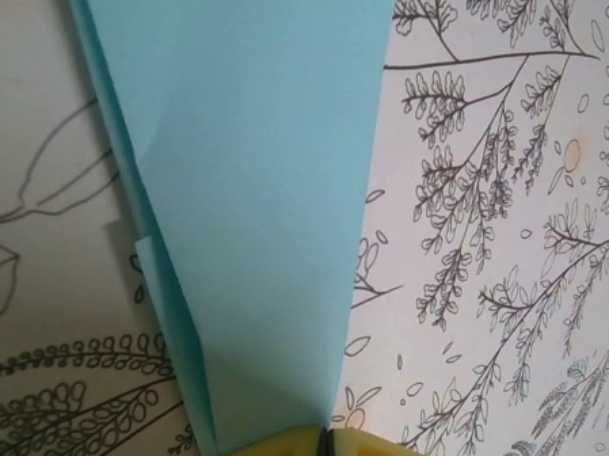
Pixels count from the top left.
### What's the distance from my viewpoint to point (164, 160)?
From the lens, point (164, 160) is about 65 millimetres away.

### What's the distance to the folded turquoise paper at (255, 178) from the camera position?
Relative to the camera, the folded turquoise paper at (255, 178) sits at a depth of 72 millimetres.

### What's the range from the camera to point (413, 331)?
Along the camera's viewing axis, point (413, 331) is 106 millimetres out.

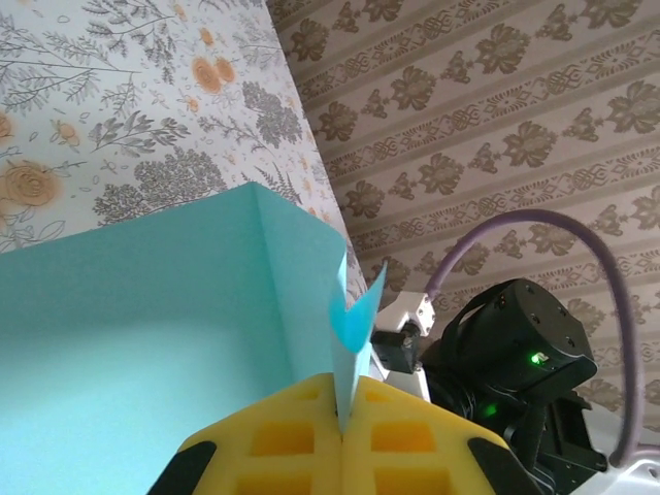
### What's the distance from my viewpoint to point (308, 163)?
From the lens, point (308, 163) is about 600 millimetres away.

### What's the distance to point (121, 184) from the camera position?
Relative to the camera, point (121, 184) sits at a depth of 311 millimetres.

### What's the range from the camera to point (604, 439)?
Along the camera's viewing axis, point (604, 439) is 288 millimetres out.

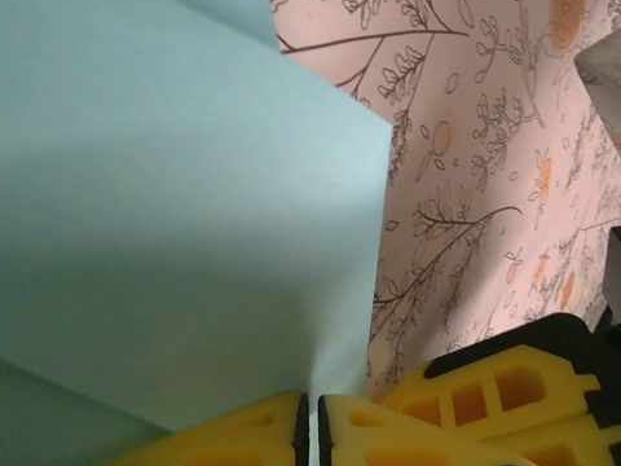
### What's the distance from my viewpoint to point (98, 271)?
From the lens, point (98, 271) is about 60 millimetres away.

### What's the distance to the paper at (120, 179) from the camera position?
Relative to the camera, the paper at (120, 179) sits at a depth of 59 millimetres.

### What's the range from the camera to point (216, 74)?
Along the camera's viewing axis, point (216, 74) is 64 millimetres out.

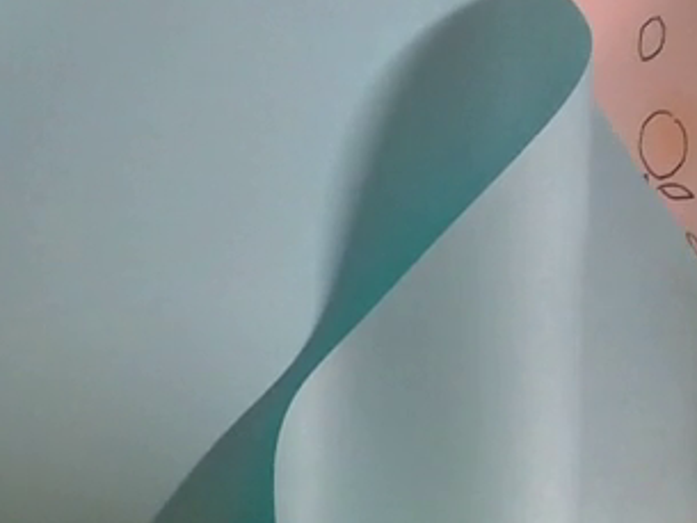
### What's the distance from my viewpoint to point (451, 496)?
From the lens, point (451, 496) is about 103 millimetres away.

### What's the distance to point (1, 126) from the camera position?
Relative to the camera, point (1, 126) sits at a depth of 80 millimetres.

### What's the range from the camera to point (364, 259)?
Along the camera's viewing axis, point (364, 259) is 100 millimetres out.

